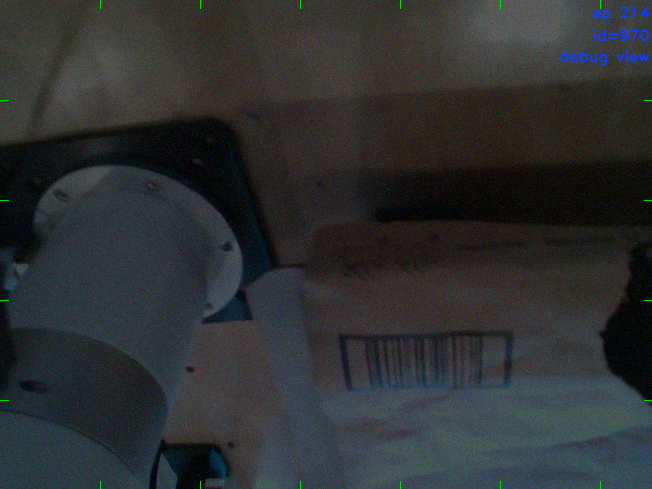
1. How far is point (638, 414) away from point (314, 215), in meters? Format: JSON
{"answer_m": 0.197}
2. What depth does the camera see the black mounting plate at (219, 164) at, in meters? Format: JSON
{"answer_m": 0.340}
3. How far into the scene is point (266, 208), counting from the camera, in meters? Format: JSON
{"answer_m": 0.364}
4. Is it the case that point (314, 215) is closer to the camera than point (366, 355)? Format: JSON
{"answer": false}
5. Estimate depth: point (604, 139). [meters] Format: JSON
{"answer_m": 0.316}
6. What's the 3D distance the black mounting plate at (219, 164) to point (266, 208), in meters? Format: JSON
{"answer_m": 0.040}
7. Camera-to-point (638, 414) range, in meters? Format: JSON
{"answer_m": 0.305}
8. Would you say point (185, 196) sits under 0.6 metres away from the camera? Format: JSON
{"answer": true}
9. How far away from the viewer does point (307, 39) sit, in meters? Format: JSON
{"answer_m": 0.297}
